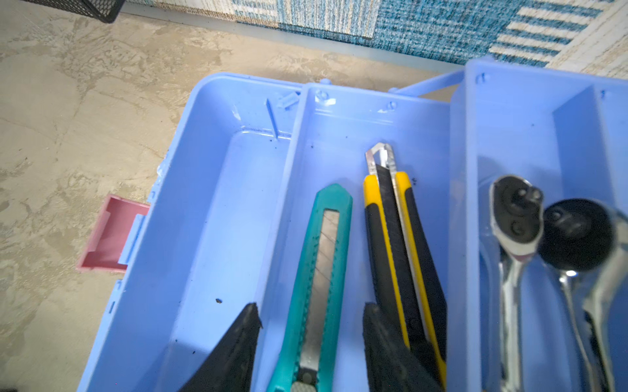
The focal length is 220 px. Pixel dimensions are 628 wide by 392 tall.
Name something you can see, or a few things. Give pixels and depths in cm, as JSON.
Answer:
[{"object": "teal utility knife", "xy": [322, 253], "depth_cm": 13.1}, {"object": "yellow-black knife", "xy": [394, 237], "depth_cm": 12.8}]

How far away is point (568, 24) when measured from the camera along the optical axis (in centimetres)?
22.8

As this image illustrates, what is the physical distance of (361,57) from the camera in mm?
277

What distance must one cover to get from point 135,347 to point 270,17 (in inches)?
14.49

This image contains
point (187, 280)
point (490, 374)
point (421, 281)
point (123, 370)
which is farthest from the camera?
point (187, 280)

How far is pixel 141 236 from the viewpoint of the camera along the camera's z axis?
14.8 centimetres

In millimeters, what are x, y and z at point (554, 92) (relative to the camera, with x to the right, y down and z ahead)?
(124, -48, 112)

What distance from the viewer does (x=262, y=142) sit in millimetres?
242

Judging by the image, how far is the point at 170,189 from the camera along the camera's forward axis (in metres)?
0.17

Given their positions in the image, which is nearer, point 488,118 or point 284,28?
point 488,118

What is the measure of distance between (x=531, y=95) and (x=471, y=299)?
4.22 inches

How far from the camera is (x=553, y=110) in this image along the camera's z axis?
0.392 ft

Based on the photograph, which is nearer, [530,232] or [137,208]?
[530,232]

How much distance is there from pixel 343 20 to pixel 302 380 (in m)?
0.35

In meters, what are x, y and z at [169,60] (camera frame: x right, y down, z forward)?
(-0.183, -0.161, 0.287)

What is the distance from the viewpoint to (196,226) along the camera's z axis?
8.12 inches

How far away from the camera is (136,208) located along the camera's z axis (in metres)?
0.17

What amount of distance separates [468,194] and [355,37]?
0.940ft
